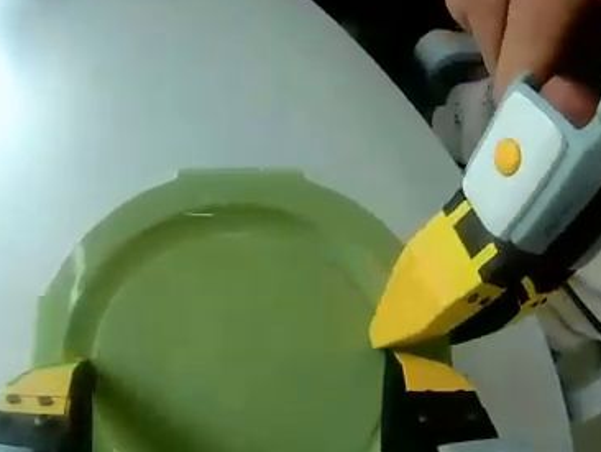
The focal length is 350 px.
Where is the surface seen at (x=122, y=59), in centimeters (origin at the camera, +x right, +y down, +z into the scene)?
(-15.2, -15.1, 25.5)

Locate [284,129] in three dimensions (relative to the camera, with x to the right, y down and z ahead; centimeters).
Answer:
(-1.0, -7.1, 24.9)

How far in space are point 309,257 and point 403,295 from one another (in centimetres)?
4.4

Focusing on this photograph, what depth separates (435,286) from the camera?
0.092 m

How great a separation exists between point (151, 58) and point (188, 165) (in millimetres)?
124

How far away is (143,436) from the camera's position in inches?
3.92

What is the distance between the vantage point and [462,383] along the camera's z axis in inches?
3.36

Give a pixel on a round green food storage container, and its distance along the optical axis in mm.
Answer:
[233,326], 123 mm

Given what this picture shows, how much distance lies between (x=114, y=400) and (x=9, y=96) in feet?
0.992

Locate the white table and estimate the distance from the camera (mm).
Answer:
[23, 129], 213 mm

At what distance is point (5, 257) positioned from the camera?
6.83 inches

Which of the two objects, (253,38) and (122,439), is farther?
(253,38)

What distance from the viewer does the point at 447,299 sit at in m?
0.089

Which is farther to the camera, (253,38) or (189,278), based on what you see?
(253,38)

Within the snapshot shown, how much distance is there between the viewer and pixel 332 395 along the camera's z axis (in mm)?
119

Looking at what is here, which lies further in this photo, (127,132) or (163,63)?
(163,63)

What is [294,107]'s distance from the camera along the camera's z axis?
25.9 cm

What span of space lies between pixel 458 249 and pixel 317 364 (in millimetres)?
67

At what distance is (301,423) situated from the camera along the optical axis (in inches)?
4.44
